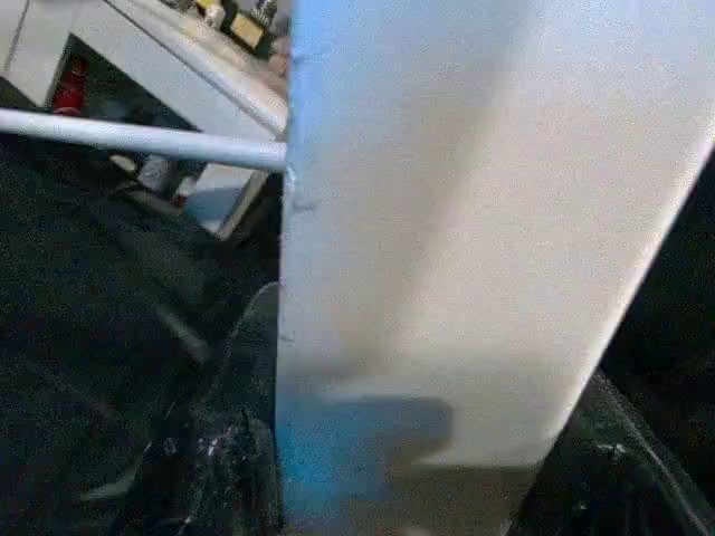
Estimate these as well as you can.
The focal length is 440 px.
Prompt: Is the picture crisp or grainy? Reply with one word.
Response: Grainy

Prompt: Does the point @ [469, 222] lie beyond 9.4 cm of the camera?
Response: nope

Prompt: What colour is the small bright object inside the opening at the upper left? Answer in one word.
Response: Red

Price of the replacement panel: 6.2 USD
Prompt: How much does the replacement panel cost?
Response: The replacement panel costs 6.2 USD.

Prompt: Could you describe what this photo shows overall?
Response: A large, pale, flat panel fills much of the view, with shadows and a bluish tint across parts of it. A light-coloured rod meets its left edge, and dark, shiny surfaces lie on either side. In the upper left there is a white piece of furniture or shelving with assorted small items on and inside it.

